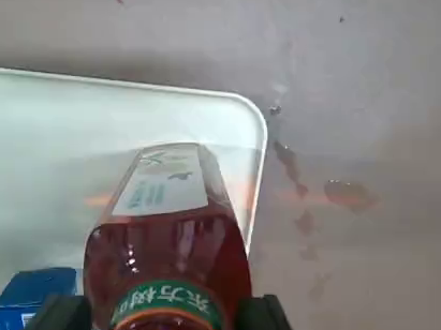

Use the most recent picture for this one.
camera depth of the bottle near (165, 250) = 15.3 centimetres
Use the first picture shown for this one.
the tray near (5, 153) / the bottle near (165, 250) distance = 23.3 centimetres
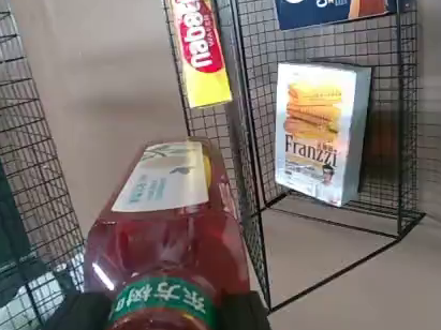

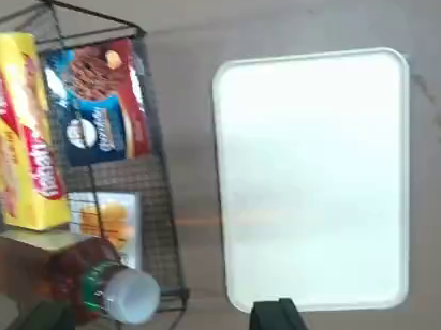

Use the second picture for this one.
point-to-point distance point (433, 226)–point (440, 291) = 8.5 centimetres
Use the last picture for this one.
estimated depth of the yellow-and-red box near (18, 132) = 40.1 centimetres
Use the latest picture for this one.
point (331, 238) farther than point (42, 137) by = 22.8 centimetres
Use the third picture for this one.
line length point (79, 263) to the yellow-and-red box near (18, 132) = 15.6 centimetres
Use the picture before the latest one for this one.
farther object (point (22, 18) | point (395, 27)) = point (22, 18)
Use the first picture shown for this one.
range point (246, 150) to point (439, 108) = 16.1 centimetres
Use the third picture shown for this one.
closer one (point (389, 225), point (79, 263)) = point (79, 263)
